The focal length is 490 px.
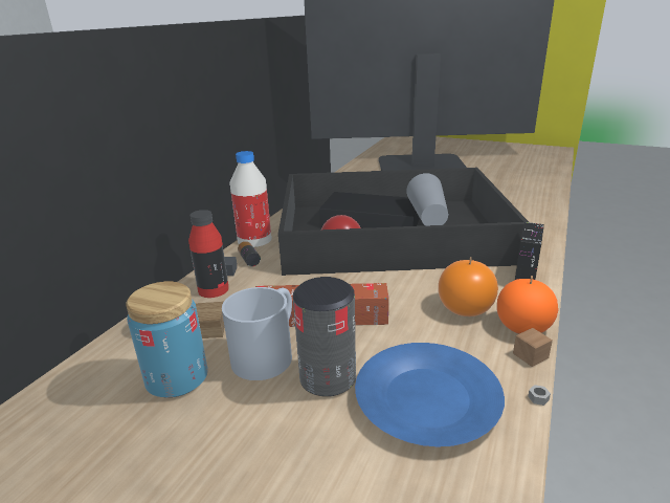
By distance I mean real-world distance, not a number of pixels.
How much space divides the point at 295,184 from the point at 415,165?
1.244 feet

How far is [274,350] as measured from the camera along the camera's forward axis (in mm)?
572

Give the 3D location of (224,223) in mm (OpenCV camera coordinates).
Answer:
(-285, -72, 1283)

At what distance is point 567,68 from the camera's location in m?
1.348

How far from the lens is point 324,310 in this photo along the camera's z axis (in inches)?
19.56

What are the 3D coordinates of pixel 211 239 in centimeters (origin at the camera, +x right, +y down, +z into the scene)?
(-17.7, -1.7, 71.5)

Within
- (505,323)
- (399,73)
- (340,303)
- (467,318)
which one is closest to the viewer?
(340,303)

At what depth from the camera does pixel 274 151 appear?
4.753 feet

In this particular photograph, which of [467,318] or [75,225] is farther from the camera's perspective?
[75,225]

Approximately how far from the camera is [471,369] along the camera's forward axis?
22.31 inches

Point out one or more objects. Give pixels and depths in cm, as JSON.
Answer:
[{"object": "nut", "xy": [537, 393], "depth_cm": 54.3}, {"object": "cup", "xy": [428, 199], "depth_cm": 84.3}, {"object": "bottle", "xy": [207, 256], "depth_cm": 71.9}, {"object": "mug", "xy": [259, 339], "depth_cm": 55.6}]

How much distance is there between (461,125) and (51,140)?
2.979 ft

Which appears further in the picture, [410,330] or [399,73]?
[399,73]

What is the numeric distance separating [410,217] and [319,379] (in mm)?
437

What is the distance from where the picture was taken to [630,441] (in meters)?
1.497

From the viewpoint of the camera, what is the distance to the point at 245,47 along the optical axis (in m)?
1.243

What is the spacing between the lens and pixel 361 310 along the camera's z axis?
662 mm

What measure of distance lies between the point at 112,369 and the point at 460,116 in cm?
99.0
